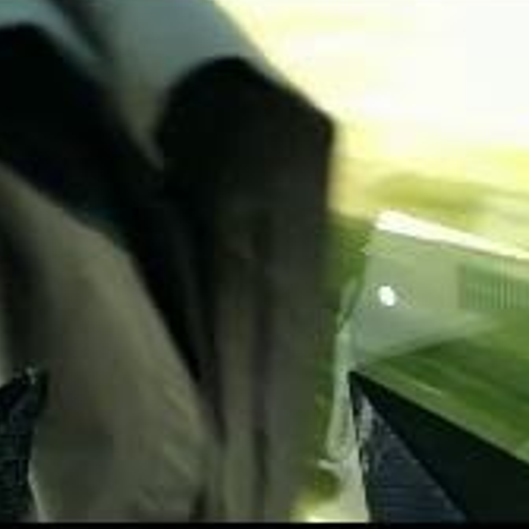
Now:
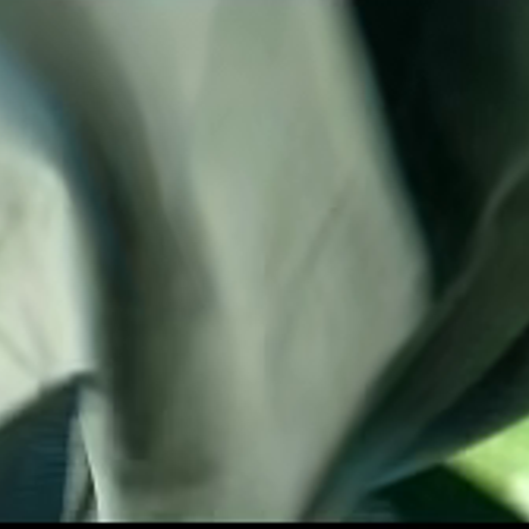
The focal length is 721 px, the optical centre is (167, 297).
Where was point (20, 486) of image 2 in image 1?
on the gripper
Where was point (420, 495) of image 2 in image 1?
on the gripper
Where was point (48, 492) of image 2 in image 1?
on the gripper
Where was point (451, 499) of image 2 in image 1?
on the gripper
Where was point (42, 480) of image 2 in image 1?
on the gripper
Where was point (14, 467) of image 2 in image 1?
on the gripper
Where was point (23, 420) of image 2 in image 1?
on the gripper
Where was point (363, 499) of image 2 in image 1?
on the gripper
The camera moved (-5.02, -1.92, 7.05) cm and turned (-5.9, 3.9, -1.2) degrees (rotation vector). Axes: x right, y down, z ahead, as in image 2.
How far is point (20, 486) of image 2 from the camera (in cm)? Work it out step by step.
Same point in image 1: it moves with the camera, so can't triangulate
Depth ≈ 11.3 cm
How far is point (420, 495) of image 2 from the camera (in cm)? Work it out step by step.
Same point in image 1: it moves with the camera, so can't triangulate
Depth ≈ 10.7 cm
